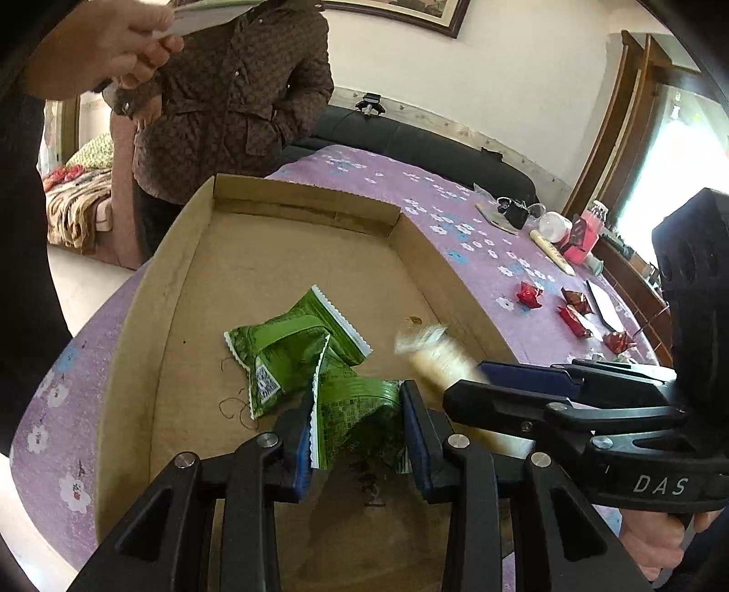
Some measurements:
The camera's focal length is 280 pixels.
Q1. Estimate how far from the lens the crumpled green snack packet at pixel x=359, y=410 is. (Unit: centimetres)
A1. Roughly 9.7 centimetres.

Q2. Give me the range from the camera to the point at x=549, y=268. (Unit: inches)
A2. Roughly 17.6 inches.

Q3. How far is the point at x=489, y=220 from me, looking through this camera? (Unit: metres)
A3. Maybe 0.526 metres.

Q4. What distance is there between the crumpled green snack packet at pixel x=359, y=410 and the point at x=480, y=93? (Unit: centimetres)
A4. Best guess: 196.4 centimetres.

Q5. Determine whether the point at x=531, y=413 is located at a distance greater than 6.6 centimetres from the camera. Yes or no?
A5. yes

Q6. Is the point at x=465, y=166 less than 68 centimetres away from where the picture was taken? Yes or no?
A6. no

